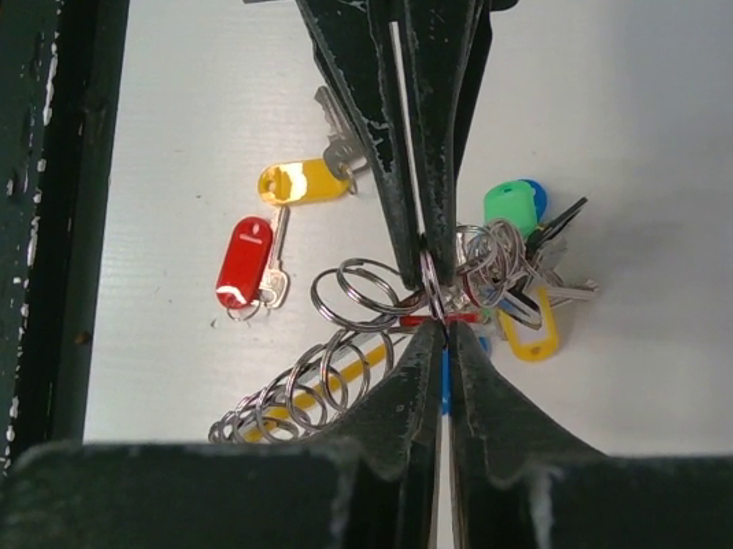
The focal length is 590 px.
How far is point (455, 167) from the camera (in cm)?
14.1
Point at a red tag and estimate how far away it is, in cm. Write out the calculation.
Location: (247, 256)
Edge pixels: (231, 309), (256, 218)
Apparent size = √((256 − 231)² + (309 − 218)²) = 94 px
True size ≈ 4.9 cm
Depth = focal length × true size / apparent size = 590 × 4.9 / 94 = 30.8 cm
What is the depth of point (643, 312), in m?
0.278
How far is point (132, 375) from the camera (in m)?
0.310
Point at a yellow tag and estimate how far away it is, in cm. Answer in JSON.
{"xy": [533, 342], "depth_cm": 27.8}
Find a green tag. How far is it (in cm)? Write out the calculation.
Location: (508, 201)
Edge pixels: (484, 208), (535, 208)
Apparent size = 535 − 484 = 51 px
True size ≈ 2.4 cm
Depth = focal length × true size / apparent size = 590 × 2.4 / 51 = 27.8 cm
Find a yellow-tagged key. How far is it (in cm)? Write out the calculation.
Location: (295, 181)
Edge pixels: (257, 187), (335, 178)
Apparent size = √((335 − 257)² + (187 − 178)²) = 79 px
True size ≈ 4.2 cm
Depth = focal length × true size / apparent size = 590 × 4.2 / 79 = 31.4 cm
